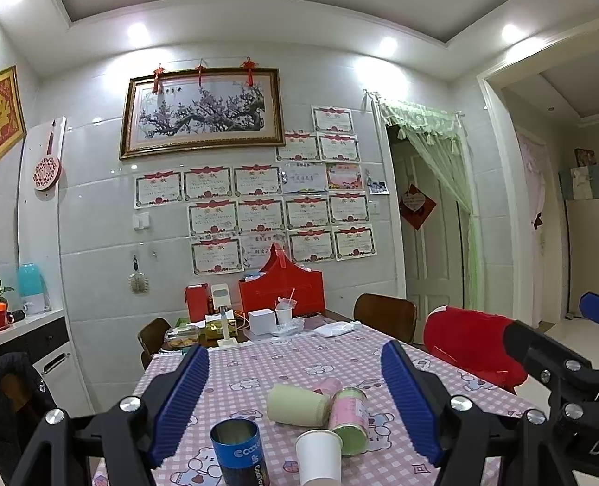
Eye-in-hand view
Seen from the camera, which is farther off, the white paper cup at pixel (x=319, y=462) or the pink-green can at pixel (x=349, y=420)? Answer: pink-green can
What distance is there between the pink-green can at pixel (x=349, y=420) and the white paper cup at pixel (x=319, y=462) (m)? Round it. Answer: 0.1
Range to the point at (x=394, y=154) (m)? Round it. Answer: 2.7
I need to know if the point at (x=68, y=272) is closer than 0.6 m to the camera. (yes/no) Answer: No.
